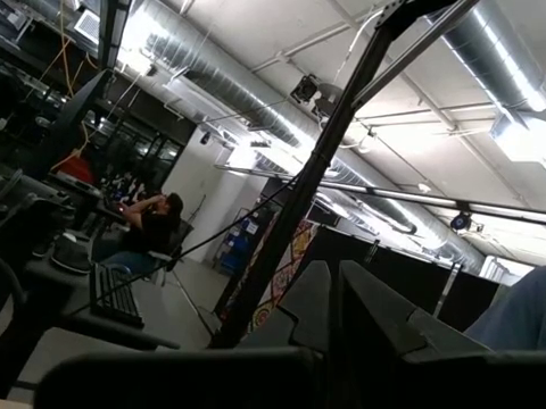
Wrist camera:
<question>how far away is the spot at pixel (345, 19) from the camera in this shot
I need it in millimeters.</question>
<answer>2780 mm.</answer>
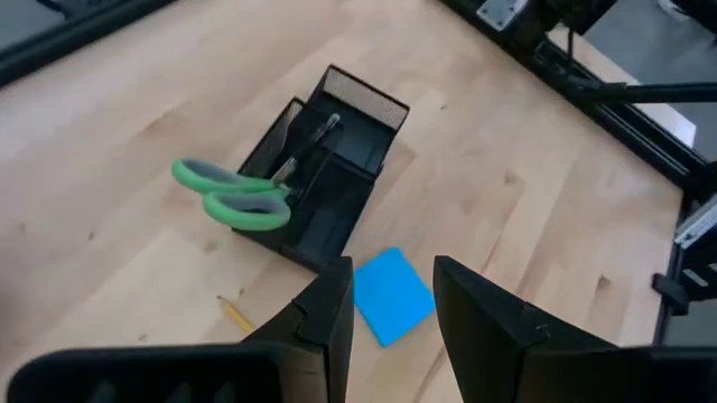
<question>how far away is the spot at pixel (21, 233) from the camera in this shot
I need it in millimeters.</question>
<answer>293 mm.</answer>
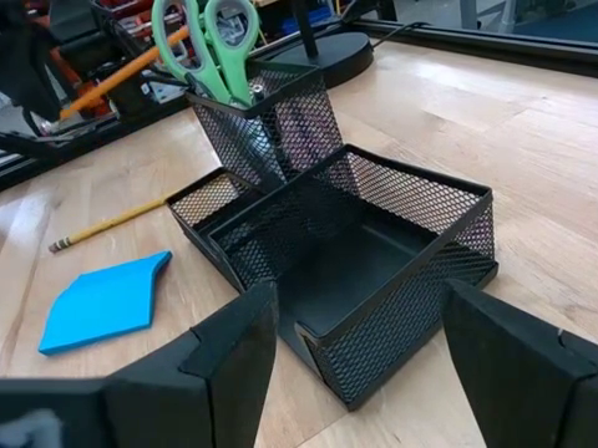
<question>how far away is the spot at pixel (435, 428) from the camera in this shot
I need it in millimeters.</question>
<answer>154 mm.</answer>
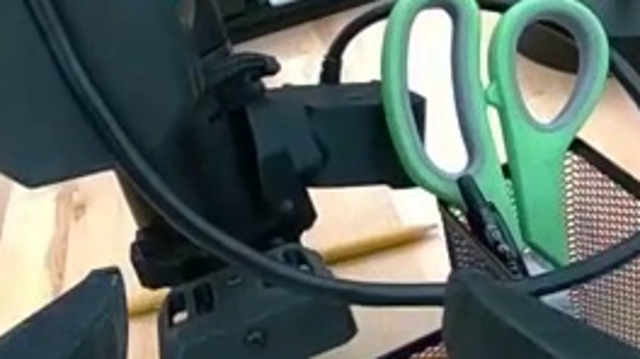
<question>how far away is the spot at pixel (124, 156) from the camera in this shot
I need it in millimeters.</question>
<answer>184 mm.</answer>
